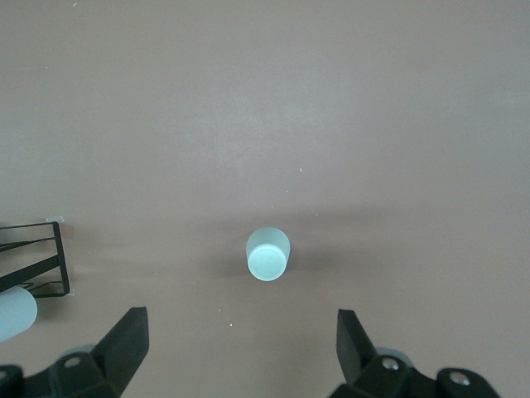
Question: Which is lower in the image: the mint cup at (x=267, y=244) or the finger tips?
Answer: the finger tips

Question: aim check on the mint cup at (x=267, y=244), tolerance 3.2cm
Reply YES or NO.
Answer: NO

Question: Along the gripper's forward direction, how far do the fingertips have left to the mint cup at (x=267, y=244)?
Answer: about 304mm

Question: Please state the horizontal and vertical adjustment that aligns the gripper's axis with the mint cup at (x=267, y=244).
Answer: 15mm to the right, then 40mm down

